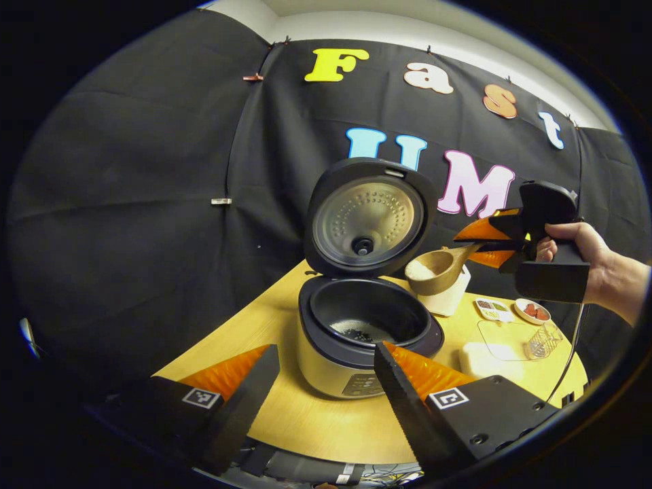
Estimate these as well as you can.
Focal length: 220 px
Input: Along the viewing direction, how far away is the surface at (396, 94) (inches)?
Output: 26.6
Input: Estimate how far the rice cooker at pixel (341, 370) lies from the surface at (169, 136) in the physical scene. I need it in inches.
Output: 32.9
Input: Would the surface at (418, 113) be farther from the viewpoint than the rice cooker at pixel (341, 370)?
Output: yes
